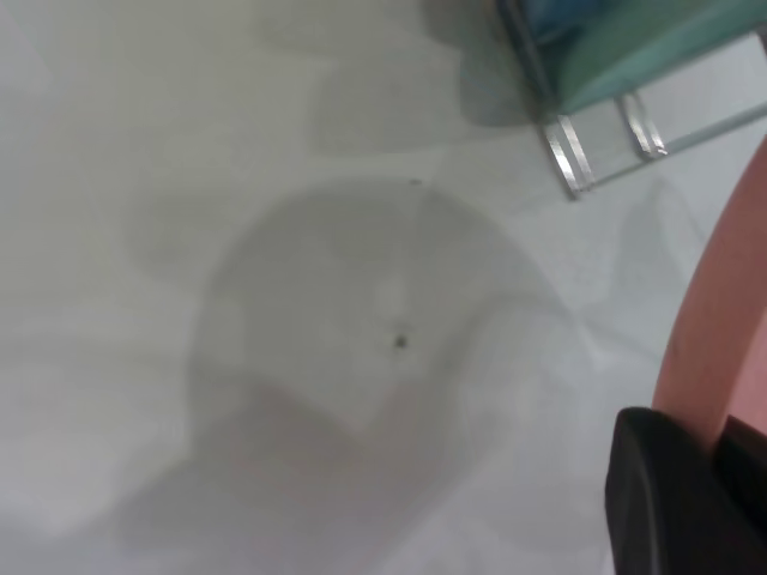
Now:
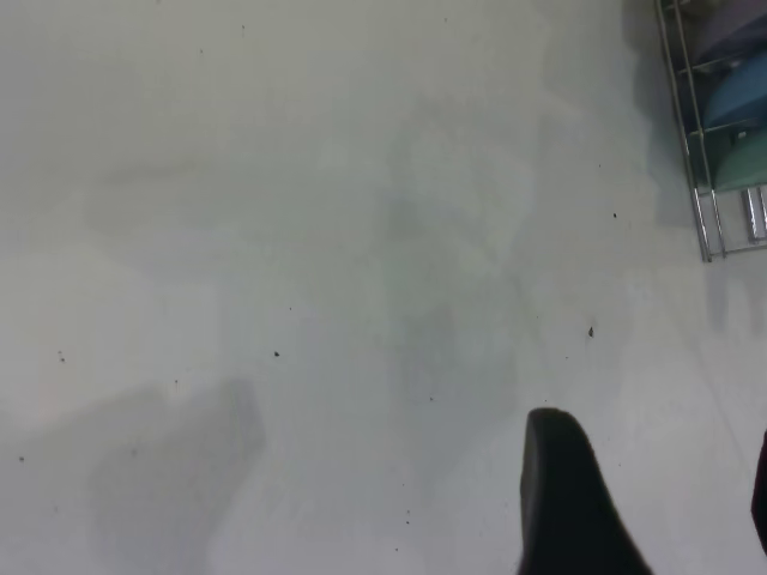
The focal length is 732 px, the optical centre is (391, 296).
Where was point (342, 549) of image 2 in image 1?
out of view
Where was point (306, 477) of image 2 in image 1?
out of view
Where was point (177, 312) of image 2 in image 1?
out of view
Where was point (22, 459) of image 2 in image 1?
out of view
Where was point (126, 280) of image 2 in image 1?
out of view
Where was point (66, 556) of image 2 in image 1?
out of view
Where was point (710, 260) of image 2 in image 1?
[576, 197]
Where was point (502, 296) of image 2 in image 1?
[234, 333]
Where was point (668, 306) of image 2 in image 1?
[524, 268]
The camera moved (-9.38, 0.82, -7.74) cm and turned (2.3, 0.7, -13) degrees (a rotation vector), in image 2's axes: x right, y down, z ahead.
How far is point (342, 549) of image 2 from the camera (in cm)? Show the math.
In image 1: out of view, so can't triangulate
Estimated depth ≈ 22.1 cm
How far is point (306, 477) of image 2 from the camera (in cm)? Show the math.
In image 1: out of view, so can't triangulate
Estimated depth ≈ 21.3 cm
